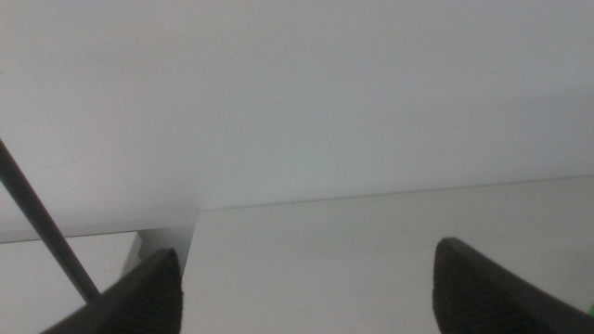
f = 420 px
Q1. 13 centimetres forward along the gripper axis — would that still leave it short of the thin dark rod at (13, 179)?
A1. yes

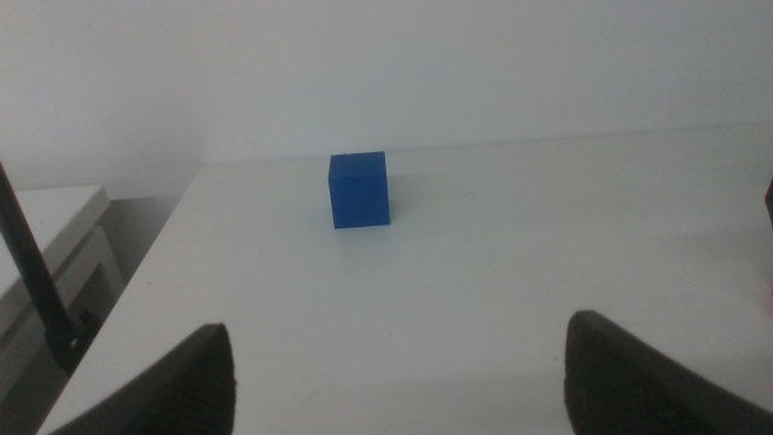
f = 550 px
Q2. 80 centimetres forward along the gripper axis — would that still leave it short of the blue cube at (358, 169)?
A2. no

